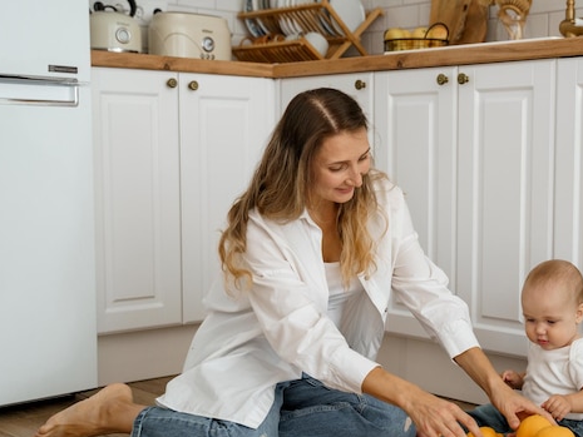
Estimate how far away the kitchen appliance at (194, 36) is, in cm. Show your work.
Edges: (147, 32), (231, 38)
Physical span ≈ 28.8 cm
Span in pixels = sqrt((231 - 147)^2 + (38 - 32)^2) = 84 px
Focal length ≈ 1050 px
Distance from the camera = focal length * physical span / span in pixels = 1050 * 28.8 / 84 = 360.0 cm
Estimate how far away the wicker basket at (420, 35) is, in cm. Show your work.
Edges: (383, 41), (449, 33)
Physical span ≈ 21.8 cm
Span in pixels = sqrt((449 - 383)^2 + (41 - 33)^2) = 66 px
Distance from the camera = focal length * physical span / span in pixels = 1050 * 21.8 / 66 = 346.8 cm
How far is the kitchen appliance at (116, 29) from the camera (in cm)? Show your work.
Edges: (89, 26), (140, 26)
Physical span ≈ 16.4 cm
Span in pixels = 140 - 89 = 51 px
Distance from the camera = focal length * physical span / span in pixels = 1050 * 16.4 / 51 = 337.6 cm
